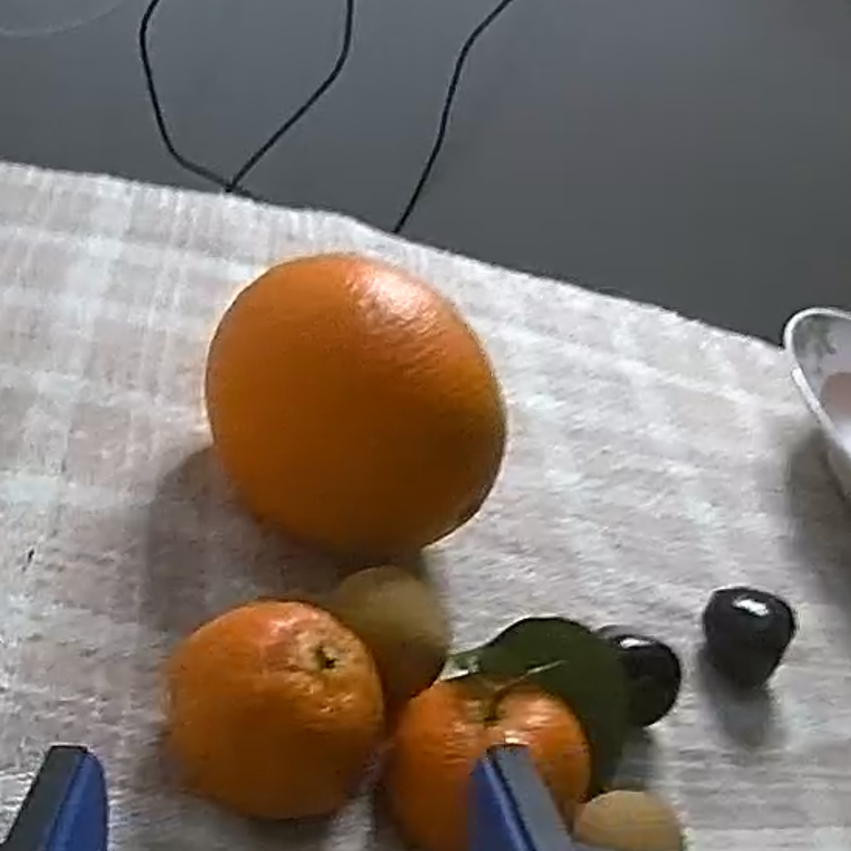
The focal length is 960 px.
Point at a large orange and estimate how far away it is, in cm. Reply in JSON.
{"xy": [354, 399], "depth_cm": 19.2}
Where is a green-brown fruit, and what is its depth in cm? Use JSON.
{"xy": [637, 825], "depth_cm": 16.0}
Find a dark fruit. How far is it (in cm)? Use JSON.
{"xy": [751, 630], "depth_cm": 21.8}
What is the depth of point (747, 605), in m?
0.22
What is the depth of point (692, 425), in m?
0.31
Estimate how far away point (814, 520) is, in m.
0.29
